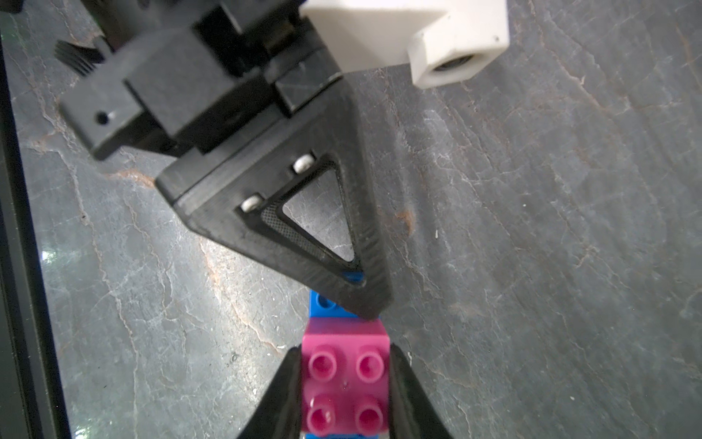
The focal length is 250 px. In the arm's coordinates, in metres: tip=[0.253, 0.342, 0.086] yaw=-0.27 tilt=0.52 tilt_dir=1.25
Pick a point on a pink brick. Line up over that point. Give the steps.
Pink brick: at (344, 384)
Spot straight below the gripper: (346, 359)
Offset right in the image: about -0.001 m
Offset up in the image: about -0.002 m
Image right, in the arm's axes = (cos(yaw), sin(yaw)) = (cos(-0.27), sin(-0.27)) = (0.964, -0.267)
Image up, in the arm's axes = (-sin(yaw), cos(yaw)) = (0.267, 0.964)
Move = offset right * image right + offset up * image up = -0.001 * (0.964, -0.267) + (-0.002) * (0.267, 0.964) = (-0.001, -0.002) m
Goal = tip + move = (0.253, 0.342) + (-0.001, -0.002) = (0.252, 0.340) m
Distance to move = sqrt((-0.001)^2 + (-0.002)^2) = 0.002 m
Lined up to begin with (within 0.02 m)? 0.002 < 0.02, so yes
